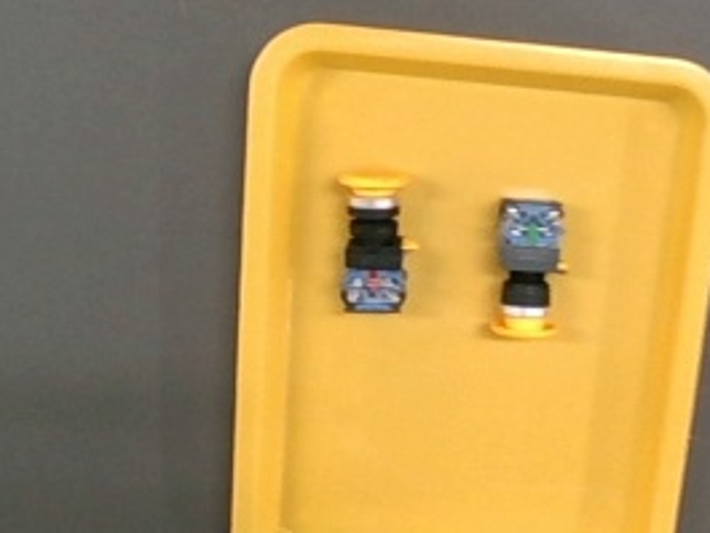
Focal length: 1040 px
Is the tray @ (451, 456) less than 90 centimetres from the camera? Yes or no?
Yes.
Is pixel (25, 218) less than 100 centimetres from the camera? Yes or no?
Yes.
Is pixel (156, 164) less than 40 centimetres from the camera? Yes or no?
No.
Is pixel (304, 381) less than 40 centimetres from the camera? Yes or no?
No.
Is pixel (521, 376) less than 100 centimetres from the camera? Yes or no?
Yes.
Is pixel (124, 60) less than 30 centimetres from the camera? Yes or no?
No.
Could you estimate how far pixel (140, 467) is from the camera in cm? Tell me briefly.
Estimated at 65.2 centimetres.
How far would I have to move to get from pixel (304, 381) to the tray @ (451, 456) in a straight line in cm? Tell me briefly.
My estimate is 10.2 centimetres.
